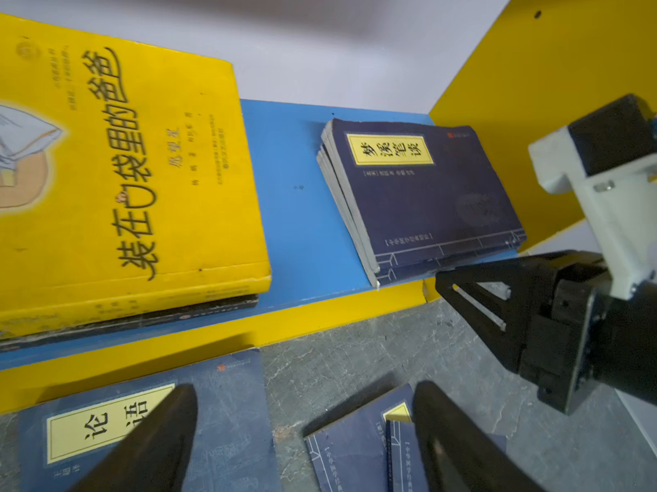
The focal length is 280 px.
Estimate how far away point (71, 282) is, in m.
0.111
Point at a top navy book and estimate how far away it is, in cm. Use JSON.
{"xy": [430, 197], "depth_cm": 25.3}
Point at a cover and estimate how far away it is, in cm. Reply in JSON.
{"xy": [68, 430], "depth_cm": 22.1}
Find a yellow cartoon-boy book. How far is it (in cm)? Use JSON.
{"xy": [79, 208], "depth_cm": 12.3}
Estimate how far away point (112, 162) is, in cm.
13.5
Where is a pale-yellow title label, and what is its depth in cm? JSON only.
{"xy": [375, 149], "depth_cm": 25.3}
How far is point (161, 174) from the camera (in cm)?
14.2
